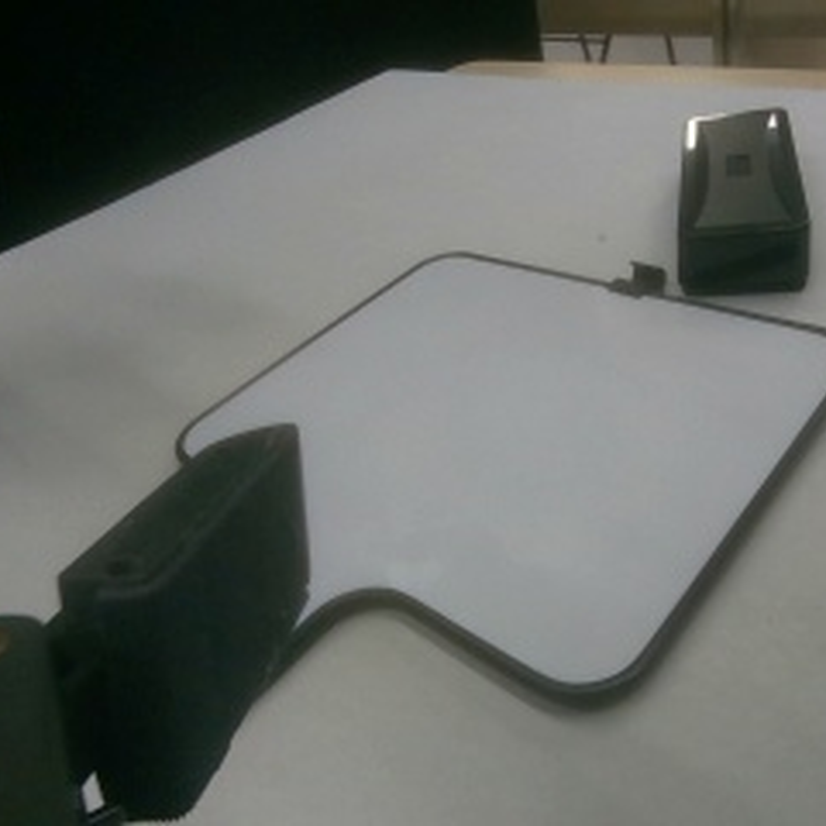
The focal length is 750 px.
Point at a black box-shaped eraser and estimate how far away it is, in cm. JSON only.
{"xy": [741, 197], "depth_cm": 30.3}
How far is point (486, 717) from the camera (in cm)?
18.0
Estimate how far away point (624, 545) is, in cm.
20.6
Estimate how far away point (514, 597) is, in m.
0.199
